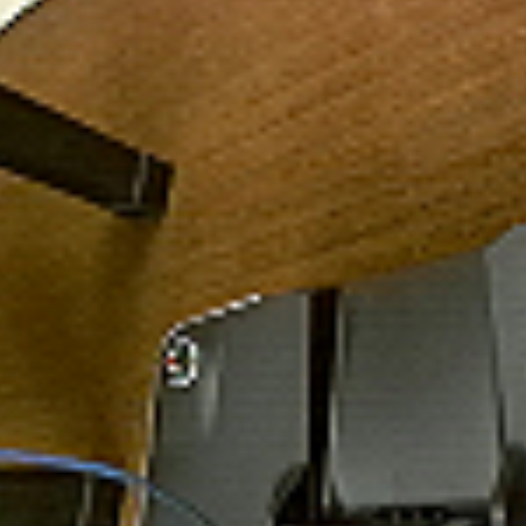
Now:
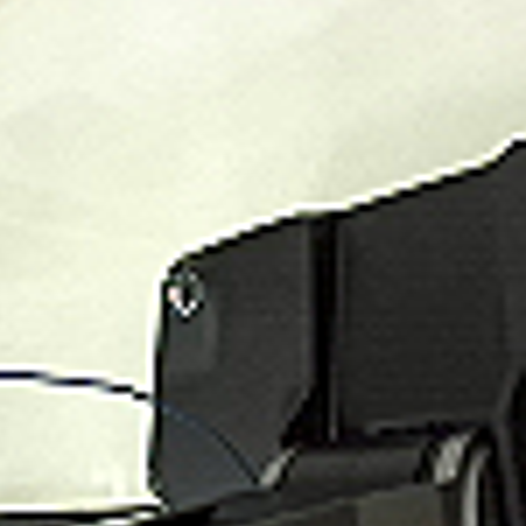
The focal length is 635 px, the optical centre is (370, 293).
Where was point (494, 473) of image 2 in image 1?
out of view
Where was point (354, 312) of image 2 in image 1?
[351, 387]
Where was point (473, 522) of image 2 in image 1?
out of view
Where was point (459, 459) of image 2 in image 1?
out of view
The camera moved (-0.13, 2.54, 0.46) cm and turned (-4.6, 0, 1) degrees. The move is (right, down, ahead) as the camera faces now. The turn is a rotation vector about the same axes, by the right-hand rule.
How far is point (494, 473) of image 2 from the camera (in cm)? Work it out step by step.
Same point in image 1: out of view, so can't triangulate
Estimated depth ≈ 42.7 cm
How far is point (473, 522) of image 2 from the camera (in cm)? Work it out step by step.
Same point in image 1: out of view, so can't triangulate
Estimated depth ≈ 40.1 cm
